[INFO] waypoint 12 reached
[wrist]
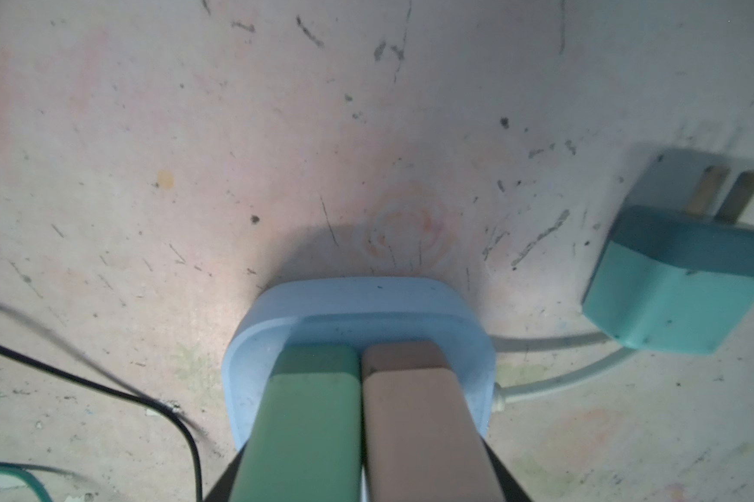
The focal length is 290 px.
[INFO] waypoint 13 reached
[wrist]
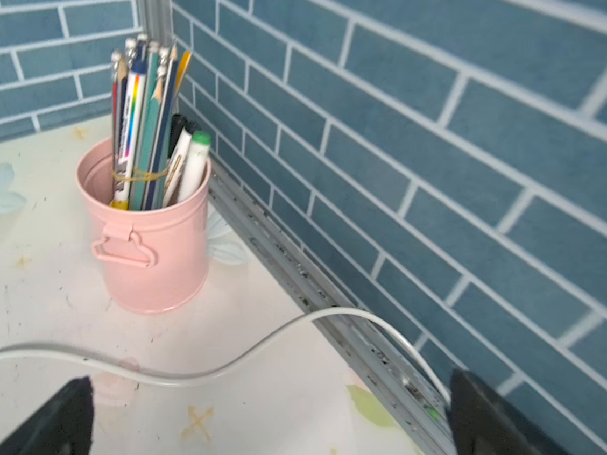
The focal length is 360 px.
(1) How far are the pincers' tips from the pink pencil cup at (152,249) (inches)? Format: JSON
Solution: {"result_in": 7.2}
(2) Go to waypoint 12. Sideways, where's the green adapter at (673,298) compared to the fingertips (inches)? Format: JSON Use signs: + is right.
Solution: {"right_in": 4.2}
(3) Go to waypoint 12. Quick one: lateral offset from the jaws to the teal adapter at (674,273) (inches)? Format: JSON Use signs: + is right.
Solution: {"right_in": 4.1}
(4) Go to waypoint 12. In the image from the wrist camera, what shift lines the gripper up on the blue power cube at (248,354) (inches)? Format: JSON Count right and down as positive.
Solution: {"right_in": -1.4, "down_in": -0.9}
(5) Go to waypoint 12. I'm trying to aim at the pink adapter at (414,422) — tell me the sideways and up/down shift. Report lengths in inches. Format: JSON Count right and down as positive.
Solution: {"right_in": 0.5, "down_in": -1.0}
